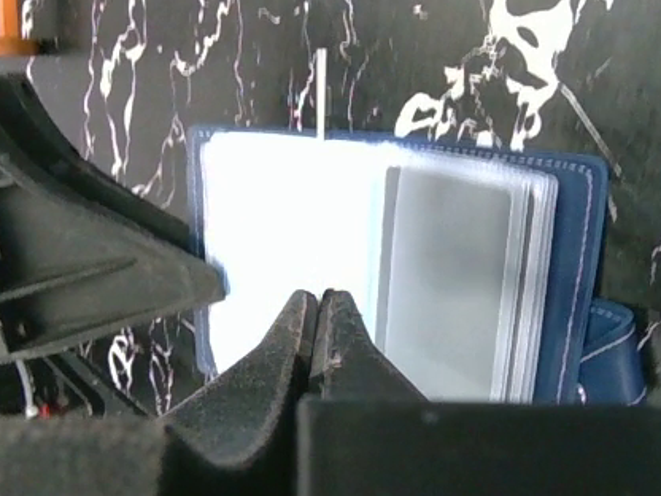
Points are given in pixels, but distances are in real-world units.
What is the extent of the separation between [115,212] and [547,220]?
167 millimetres

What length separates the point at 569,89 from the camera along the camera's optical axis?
19.4cm

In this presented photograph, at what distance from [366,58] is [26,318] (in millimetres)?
155

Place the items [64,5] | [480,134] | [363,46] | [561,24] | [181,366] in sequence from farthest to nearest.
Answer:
1. [64,5]
2. [181,366]
3. [363,46]
4. [480,134]
5. [561,24]

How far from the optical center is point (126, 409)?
17.13 inches

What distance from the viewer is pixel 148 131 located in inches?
14.10

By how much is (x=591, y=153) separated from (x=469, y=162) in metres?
0.039

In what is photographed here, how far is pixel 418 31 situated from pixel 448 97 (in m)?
0.026

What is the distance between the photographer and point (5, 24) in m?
0.404

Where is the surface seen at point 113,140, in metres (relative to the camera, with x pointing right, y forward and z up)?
(-0.120, 0.385, 0.060)

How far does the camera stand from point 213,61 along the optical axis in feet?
1.015

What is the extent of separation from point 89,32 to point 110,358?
193 mm

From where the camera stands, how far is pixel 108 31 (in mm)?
369

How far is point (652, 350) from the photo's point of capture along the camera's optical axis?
0.623 ft

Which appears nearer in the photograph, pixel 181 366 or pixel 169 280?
pixel 169 280

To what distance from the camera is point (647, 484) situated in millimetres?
32

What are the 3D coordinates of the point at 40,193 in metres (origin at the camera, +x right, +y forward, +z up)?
(-0.100, 0.240, 0.019)

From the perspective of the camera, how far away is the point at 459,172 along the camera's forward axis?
219 millimetres

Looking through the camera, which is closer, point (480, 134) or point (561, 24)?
point (561, 24)

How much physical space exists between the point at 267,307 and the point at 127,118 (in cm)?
16.0

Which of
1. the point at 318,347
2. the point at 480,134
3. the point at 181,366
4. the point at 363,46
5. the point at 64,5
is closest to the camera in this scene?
the point at 318,347

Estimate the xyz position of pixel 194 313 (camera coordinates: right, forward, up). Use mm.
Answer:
(-69, 356, -33)

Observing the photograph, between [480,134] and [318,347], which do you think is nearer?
[318,347]
